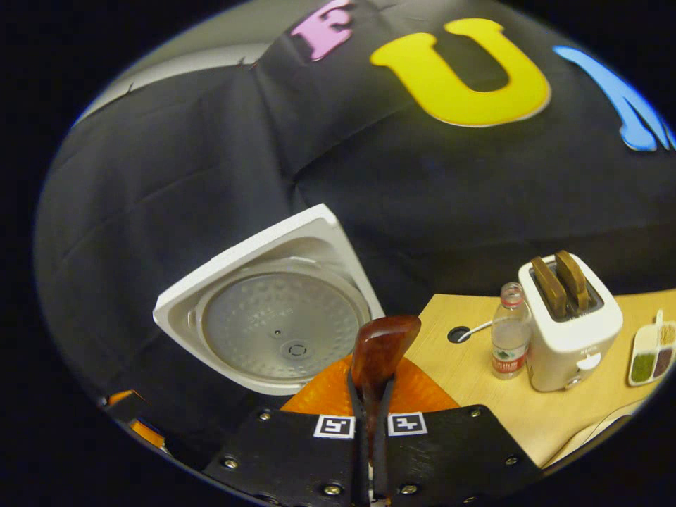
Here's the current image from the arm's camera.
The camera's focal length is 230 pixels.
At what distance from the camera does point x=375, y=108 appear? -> The depth is 408mm.
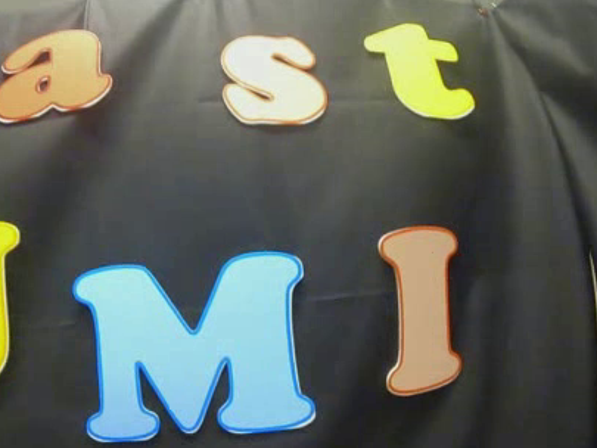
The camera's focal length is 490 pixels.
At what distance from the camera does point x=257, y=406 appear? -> The depth is 672mm.
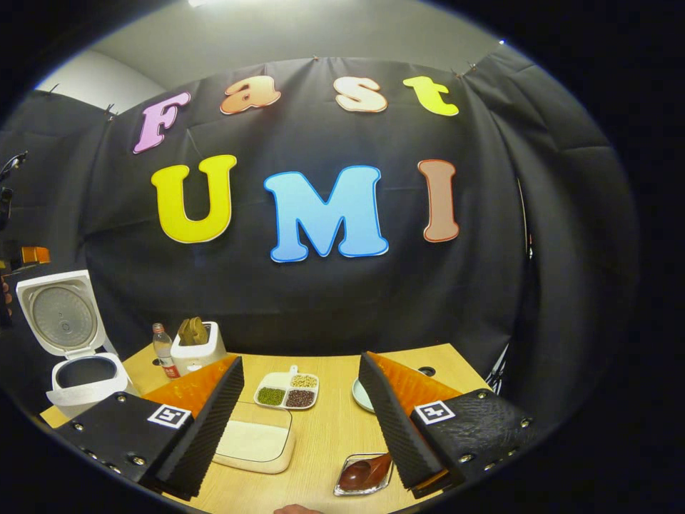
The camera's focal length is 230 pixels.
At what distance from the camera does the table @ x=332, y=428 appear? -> The depth is 359mm.
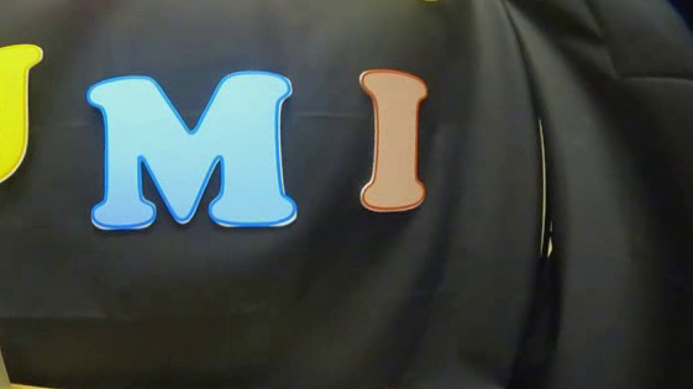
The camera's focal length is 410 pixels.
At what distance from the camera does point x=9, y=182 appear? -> The depth is 512mm.
